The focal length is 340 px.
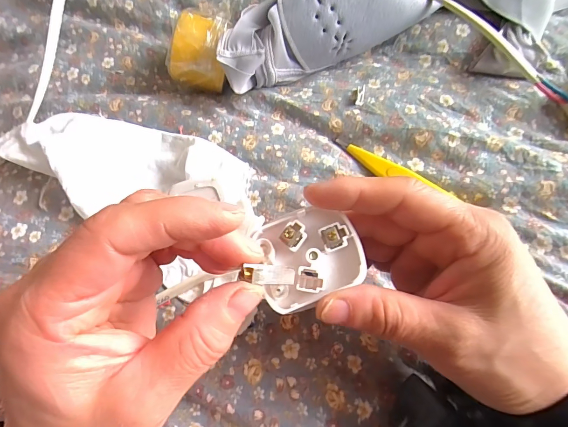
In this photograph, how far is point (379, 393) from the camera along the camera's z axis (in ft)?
0.654

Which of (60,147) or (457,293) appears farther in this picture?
(60,147)

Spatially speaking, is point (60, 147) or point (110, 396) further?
point (60, 147)

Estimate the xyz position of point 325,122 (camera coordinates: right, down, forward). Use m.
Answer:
(0.035, -0.077, 0.286)

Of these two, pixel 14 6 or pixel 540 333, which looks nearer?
pixel 540 333

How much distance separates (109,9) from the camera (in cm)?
35.6

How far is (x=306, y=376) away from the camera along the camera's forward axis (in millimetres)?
200

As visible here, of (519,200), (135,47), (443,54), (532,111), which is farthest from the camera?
(135,47)

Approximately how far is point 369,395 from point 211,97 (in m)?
0.278

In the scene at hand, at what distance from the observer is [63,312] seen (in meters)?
0.104

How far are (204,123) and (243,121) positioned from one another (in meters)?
0.034

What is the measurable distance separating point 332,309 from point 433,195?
6.6cm

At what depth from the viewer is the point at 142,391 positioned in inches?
4.53

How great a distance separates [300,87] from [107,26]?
0.726ft

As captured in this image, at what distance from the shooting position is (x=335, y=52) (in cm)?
29.7

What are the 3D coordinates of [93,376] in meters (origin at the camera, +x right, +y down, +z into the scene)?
(-0.064, 0.055, 0.113)

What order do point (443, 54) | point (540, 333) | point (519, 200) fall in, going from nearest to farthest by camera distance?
point (540, 333)
point (519, 200)
point (443, 54)

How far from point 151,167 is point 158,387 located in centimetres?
21.1

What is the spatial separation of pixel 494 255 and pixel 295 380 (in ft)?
0.425

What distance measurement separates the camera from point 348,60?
32.4cm

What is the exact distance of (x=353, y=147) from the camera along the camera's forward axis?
27.8cm

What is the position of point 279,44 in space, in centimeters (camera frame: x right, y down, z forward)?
(-0.4, -14.2, 28.3)

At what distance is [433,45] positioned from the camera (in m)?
0.310
